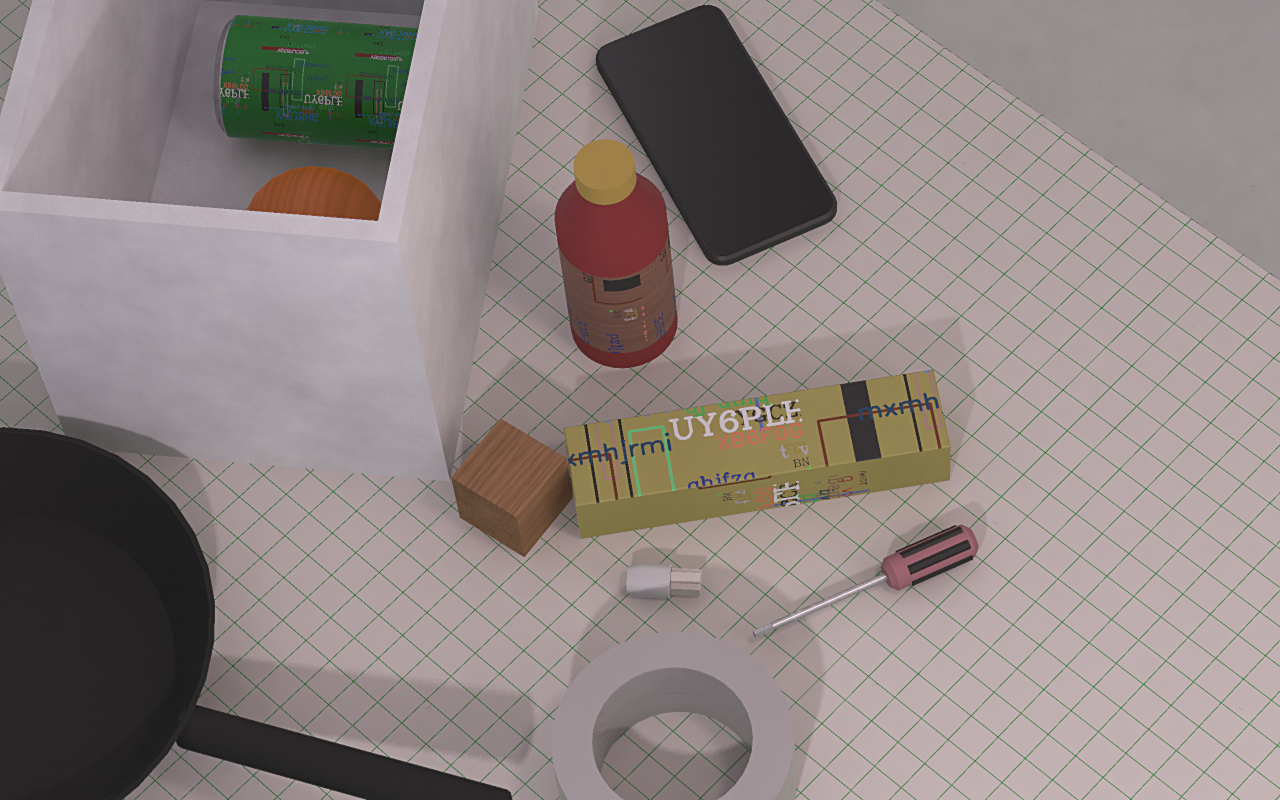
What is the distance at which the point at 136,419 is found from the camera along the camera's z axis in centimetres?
179.1

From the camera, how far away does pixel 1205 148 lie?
2.83 meters

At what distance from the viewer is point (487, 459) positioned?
1.76m

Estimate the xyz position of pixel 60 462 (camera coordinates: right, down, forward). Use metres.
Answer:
(-0.292, 0.032, 1.783)

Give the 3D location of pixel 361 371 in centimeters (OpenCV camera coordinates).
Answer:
(-13.5, -1.4, 171.9)

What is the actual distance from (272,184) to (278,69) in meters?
0.08

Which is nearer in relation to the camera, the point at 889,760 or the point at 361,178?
the point at 889,760

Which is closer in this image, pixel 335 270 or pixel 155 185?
pixel 335 270

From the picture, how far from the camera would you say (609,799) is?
5.419ft

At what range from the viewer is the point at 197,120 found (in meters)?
1.93

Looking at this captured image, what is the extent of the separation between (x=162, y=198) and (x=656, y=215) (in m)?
0.31

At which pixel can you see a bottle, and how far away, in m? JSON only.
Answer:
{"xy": [616, 259], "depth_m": 1.744}

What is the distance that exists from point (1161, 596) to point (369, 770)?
0.40 m

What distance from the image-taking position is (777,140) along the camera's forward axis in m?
1.89

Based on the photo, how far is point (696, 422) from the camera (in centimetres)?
177.0

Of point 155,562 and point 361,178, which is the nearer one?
point 155,562

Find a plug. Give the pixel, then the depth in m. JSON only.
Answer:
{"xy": [662, 581], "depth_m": 1.749}

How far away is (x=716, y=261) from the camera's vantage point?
185.5 cm

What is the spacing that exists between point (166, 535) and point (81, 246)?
0.578ft
